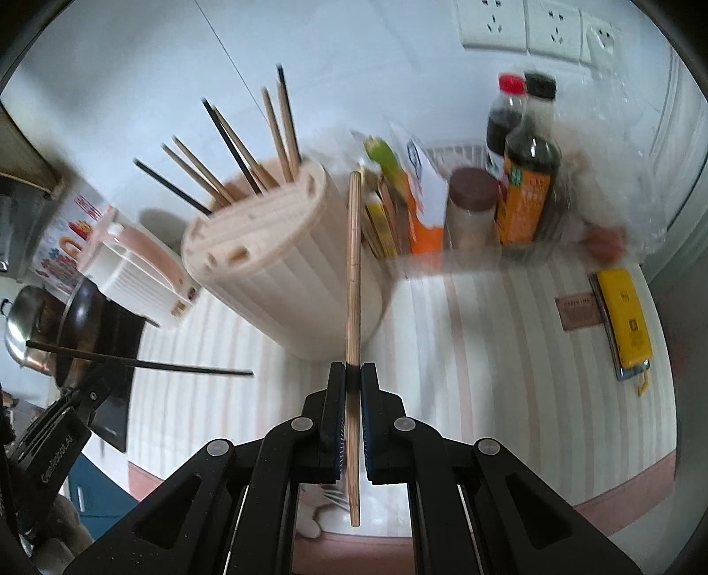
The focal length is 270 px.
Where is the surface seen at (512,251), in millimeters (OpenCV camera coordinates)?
(202, -66, 305)

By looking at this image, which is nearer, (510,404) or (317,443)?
(317,443)

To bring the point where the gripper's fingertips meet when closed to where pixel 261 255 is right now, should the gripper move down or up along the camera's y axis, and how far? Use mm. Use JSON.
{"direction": "up", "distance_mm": 68}

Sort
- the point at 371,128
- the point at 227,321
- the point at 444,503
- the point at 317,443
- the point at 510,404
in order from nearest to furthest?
the point at 444,503 < the point at 317,443 < the point at 510,404 < the point at 371,128 < the point at 227,321

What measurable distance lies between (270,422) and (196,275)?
231 millimetres

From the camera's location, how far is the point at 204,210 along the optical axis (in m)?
0.213

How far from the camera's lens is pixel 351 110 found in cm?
28.4

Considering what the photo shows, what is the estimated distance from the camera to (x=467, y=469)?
6.0 cm

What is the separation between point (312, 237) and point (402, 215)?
0.187 meters

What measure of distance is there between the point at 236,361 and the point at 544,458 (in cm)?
44.2

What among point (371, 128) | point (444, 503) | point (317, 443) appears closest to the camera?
point (444, 503)

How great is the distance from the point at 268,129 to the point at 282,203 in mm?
209

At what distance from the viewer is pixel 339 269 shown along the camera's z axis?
0.228 meters

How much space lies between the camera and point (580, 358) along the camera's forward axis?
0.831ft

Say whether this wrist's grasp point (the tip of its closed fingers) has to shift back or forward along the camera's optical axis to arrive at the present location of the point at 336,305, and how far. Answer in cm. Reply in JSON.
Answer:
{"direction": "forward", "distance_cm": 12.3}

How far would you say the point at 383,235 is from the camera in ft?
1.017

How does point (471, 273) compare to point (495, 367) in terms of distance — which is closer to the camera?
point (495, 367)

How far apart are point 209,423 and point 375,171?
419 mm

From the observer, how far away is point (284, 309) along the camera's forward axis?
0.708 ft

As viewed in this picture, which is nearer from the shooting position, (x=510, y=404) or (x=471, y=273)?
(x=510, y=404)

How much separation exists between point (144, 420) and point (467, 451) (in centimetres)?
58.2

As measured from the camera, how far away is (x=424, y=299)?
0.350 meters

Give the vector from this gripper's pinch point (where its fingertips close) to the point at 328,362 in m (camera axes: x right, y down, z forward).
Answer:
(-0.036, 0.040, 0.218)

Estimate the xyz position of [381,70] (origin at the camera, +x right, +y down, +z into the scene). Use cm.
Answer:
(3.0, -27.2, 23.2)

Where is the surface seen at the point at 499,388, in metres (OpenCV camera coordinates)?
(0.167, 0.099, 0.274)

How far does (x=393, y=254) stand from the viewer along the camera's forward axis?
0.330 metres

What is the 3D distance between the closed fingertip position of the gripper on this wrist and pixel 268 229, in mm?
118
